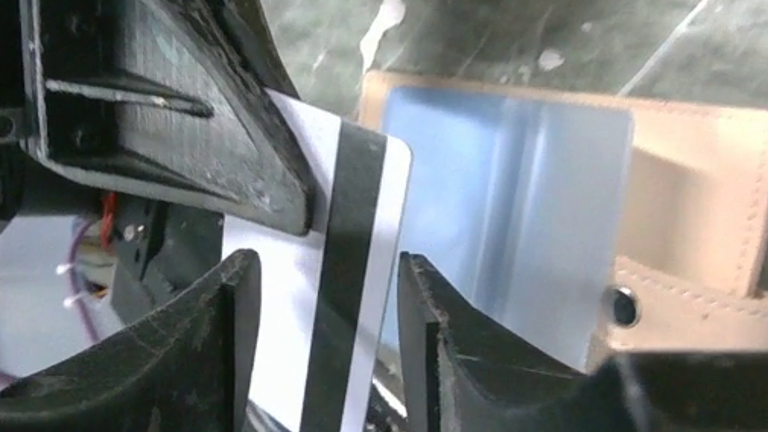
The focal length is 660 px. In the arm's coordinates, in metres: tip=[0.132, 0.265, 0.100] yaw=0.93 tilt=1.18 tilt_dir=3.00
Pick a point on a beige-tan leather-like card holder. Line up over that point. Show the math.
Beige-tan leather-like card holder: pixel (706, 148)
Where the gripper would land: (328, 265)
Error right in the picture ~ 0.053 m
Error up in the picture ~ 0.027 m
Picture right, in the arm's axes = (cos(yaw), sin(yaw)) = (cos(0.93), sin(0.93)) = (0.598, 0.802)
Picture up, in the arm's axes = (-sin(yaw), cos(yaw)) = (-0.802, 0.598)
Move = error right * picture right + error up * picture up = 0.053 * (0.598, 0.802) + 0.027 * (-0.802, 0.598) = (0.010, 0.059) m
Target = tip + move = (0.132, 0.265) + (0.010, 0.059) = (0.142, 0.324) m
Distance to move = sqrt(0.010**2 + 0.059**2) = 0.060 m
Lined up before the move (within 0.02 m)? 0.060 >= 0.02, so no
